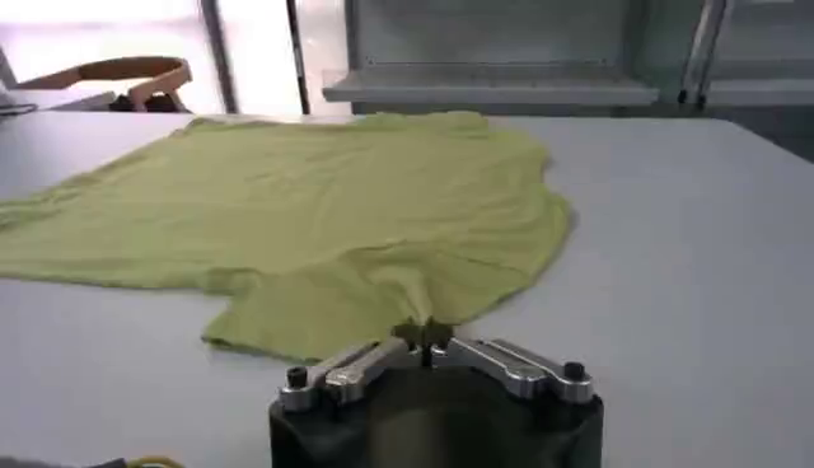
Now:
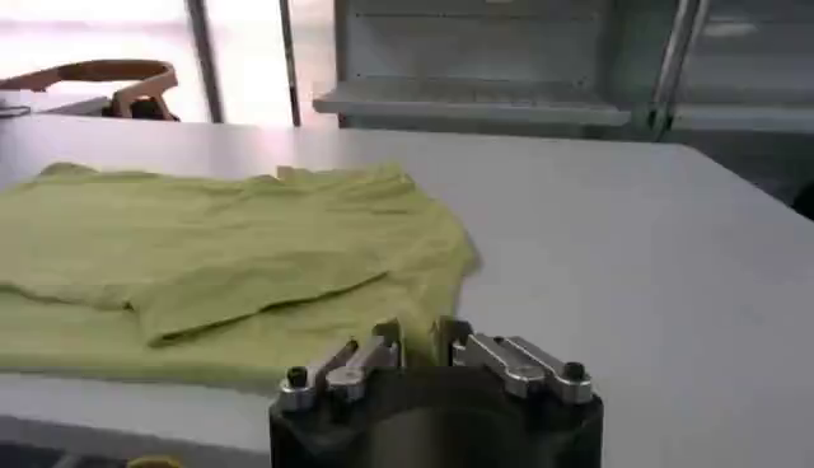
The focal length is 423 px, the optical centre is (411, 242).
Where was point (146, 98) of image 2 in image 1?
[161, 94]
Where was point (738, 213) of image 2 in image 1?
[796, 192]
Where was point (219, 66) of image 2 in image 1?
[232, 60]
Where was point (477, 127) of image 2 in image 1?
[495, 113]
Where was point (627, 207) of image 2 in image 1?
[663, 189]
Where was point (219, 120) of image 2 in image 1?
[233, 111]
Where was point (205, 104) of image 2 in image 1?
[219, 97]
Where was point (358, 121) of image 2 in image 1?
[369, 108]
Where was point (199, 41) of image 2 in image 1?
[211, 37]
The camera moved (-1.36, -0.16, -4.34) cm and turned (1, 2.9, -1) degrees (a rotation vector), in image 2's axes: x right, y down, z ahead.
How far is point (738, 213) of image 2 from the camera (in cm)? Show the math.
Same point in image 1: (796, 192)
Lens distortion: small
With the camera's turn undone = (796, 192) rotated by (-1, -2.9, 1) degrees = (759, 208)
Shift in x = 759 - 738 = 21 px
Pixels from centre = 759 - 411 = 348 px
Depth = (focal length * move right - pixels from centre * move ahead) / shift = (423 * (-1.36) - 348 * (-4.34)) / 21 = (-575.28 - (-1510.32)) / 21 = 935.04 / 21 = 44.5 cm
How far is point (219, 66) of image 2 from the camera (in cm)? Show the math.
Same point in image 1: (232, 60)
Lens distortion: small
With the camera's turn undone = (232, 60) rotated by (-1, -2.9, 1) degrees = (211, 61)
Shift in x = 211 - 219 = -8 px, too small to triangulate
Estimated depth ~ 187.5 cm
